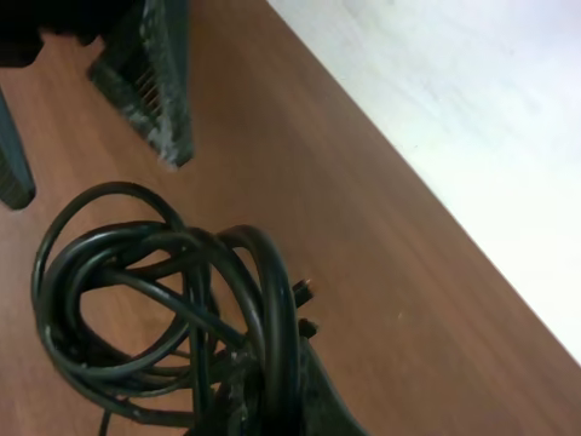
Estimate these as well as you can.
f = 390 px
z offset the surface at column 458, row 388 from the surface at column 12, row 52 (meters) = 0.29
sensor-to-surface at column 462, row 271 distance (meters) = 0.56
farther object (the surface at column 404, row 380 | the surface at column 410, row 58) = surface at column 410, row 58
lens-to-surface at column 489, row 413 distance (meters) = 0.45
